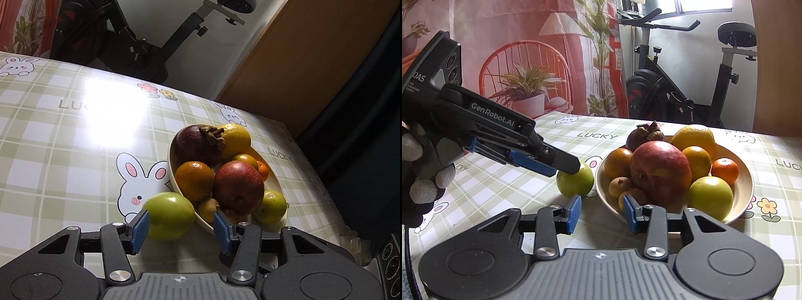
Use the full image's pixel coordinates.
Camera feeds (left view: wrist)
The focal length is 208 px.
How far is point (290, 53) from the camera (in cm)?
49.0
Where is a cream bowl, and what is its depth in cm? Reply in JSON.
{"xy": [170, 150], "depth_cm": 24.2}
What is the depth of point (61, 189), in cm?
17.6
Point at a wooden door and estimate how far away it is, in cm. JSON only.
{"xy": [309, 48], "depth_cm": 45.8}
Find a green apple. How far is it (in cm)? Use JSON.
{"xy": [170, 216], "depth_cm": 15.4}
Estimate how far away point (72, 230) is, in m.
0.087
